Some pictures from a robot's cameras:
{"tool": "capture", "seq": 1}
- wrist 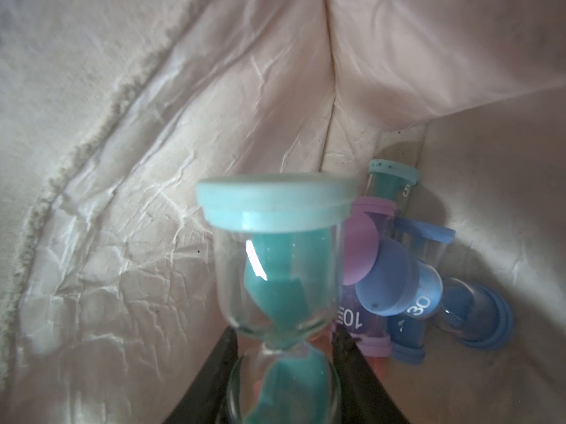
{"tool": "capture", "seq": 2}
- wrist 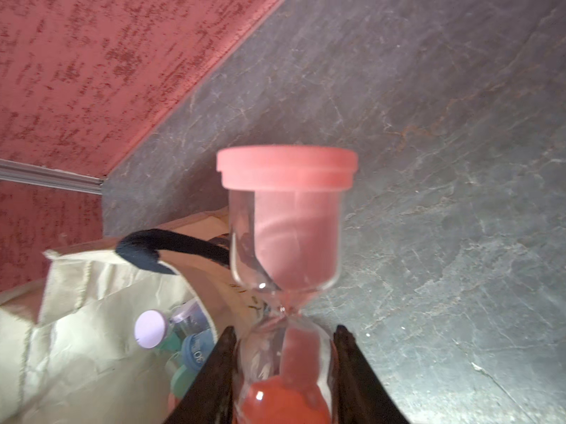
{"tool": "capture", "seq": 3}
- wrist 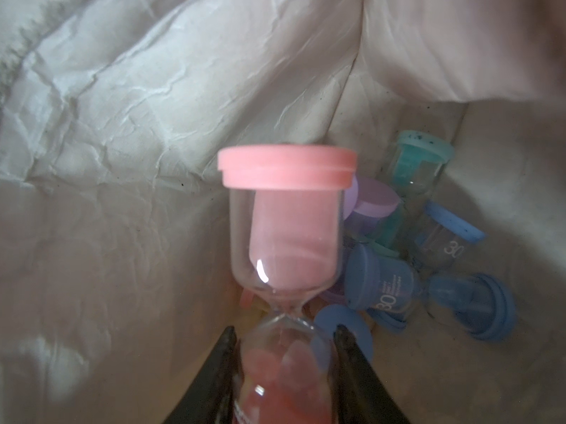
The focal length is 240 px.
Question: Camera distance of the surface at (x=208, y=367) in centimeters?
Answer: 7.3 centimetres

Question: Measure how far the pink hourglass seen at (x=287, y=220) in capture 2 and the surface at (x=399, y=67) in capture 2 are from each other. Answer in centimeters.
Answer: 30.1 centimetres

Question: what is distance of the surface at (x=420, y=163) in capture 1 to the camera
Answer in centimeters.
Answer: 21.5 centimetres

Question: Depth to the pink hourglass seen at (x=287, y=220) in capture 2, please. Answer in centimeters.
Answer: 7.1 centimetres

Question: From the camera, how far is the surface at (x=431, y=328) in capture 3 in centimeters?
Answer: 19.7 centimetres

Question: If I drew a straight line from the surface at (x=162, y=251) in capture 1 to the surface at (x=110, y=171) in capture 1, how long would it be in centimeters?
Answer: 6.5 centimetres

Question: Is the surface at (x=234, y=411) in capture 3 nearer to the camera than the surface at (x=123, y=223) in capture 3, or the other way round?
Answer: The surface at (x=234, y=411) in capture 3

